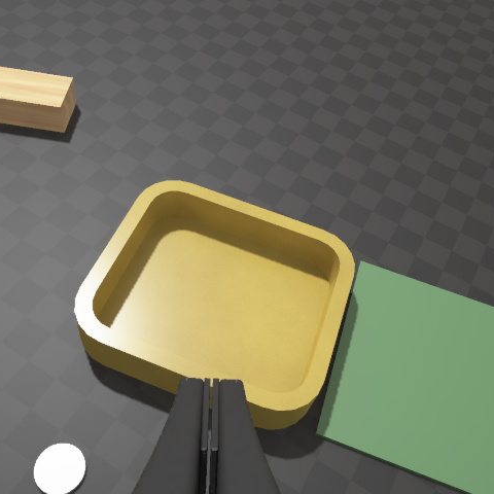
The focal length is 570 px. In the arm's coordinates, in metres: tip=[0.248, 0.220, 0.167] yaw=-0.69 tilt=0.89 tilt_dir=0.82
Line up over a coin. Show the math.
Coin: at (60, 469)
Where the gripper would land if it went straight down: (191, 479)
Error right in the picture ≈ -0.054 m
Error up in the picture ≈ 0.001 m
Picture right, in the arm's axes = (cos(yaw), sin(yaw)) = (cos(-0.69), sin(-0.69)) = (0.771, -0.637)
Picture up, in the arm's axes = (-sin(yaw), cos(yaw)) = (0.637, 0.771)
Move = error right × picture right + error up × picture up = -0.054 × (0.771, -0.637) + 0.001 × (0.637, 0.771) = (-0.041, 0.035) m
Target = tip + move = (0.248, 0.220) + (-0.041, 0.035) = (0.207, 0.255) m
Length of the move = √((-0.041)² + 0.035²) = 0.054 m
Lined up already (within 0.02 m)? 0.054 ≥ 0.02, so no
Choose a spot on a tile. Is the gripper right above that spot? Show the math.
Tile: at (439, 386)
Where the gripper would land if it went straight down: (191, 479)
Error right in the picture ≈ 0.116 m
Error up in the picture ≈ 0.046 m
Picture right, in the arm's axes = (cos(yaw), sin(yaw)) = (cos(-0.69), sin(-0.69)) = (0.771, -0.637)
Picture up, in the arm's axes = (-sin(yaw), cos(yaw)) = (0.637, 0.771)
Move = error right × picture right + error up × picture up = 0.116 × (0.771, -0.637) + 0.046 × (0.637, 0.771) = (0.119, -0.038) m
Target = tip + move = (0.248, 0.220) + (0.119, -0.038) = (0.367, 0.182) m
Length of the move = √(0.119² + (-0.038)²) = 0.125 m
Lined up (within 0.02 m)? 0.125 ≥ 0.02, so no
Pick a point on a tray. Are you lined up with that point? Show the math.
Tray: at (217, 298)
Where the gripper would land if it went straight down: (191, 479)
Error right in the picture ≈ 0.008 m
Error up in the picture ≈ 0.086 m
Picture right, in the arm's axes = (cos(yaw), sin(yaw)) = (cos(-0.69), sin(-0.69)) = (0.771, -0.637)
Picture up, in the arm's axes = (-sin(yaw), cos(yaw)) = (0.637, 0.771)
Move = error right × picture right + error up × picture up = 0.008 × (0.771, -0.637) + 0.086 × (0.637, 0.771) = (0.061, 0.061) m
Target = tip + move = (0.248, 0.220) + (0.061, 0.061) = (0.309, 0.281) m
Length of the move = √(0.061² + 0.061²) = 0.086 m
Lined up (within 0.02 m)? 0.086 ≥ 0.02, so no
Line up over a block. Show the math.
Block: at (8, 96)
Where the gripper would land if it went straight down: (191, 479)
Error right in the picture ≈ -0.120 m
Error up in the picture ≈ 0.205 m
Picture right, in the arm's axes = (cos(yaw), sin(yaw)) = (cos(-0.69), sin(-0.69)) = (0.771, -0.637)
Picture up, in the arm's axes = (-sin(yaw), cos(yaw)) = (0.637, 0.771)
Move = error right × picture right + error up × picture up = -0.120 × (0.771, -0.637) + 0.205 × (0.637, 0.771) = (0.038, 0.234) m
Target = tip + move = (0.248, 0.220) + (0.038, 0.234) = (0.286, 0.454) m
Length of the move = √(0.038² + 0.234²) = 0.237 m
Lined up already (within 0.02 m)? 0.237 ≥ 0.02, so no
